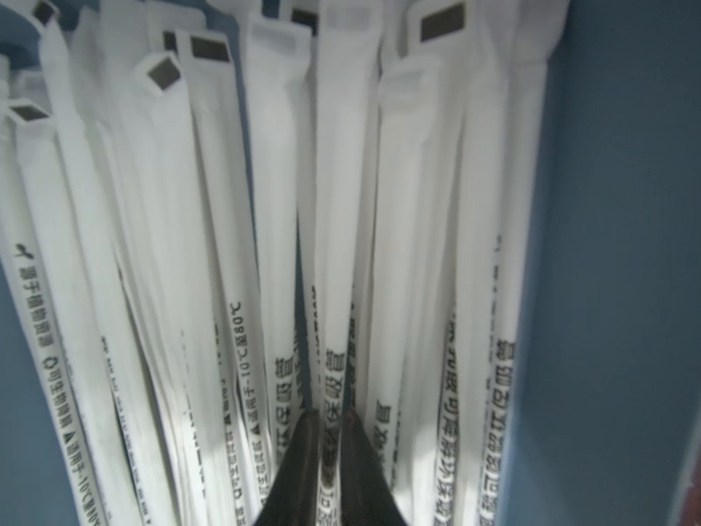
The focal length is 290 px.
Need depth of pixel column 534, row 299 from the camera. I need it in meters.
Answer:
0.090
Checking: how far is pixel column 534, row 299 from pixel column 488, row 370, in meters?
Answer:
0.024
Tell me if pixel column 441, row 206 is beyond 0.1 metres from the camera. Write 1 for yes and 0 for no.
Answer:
0
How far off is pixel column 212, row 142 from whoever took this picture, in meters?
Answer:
0.077
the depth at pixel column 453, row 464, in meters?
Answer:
0.097
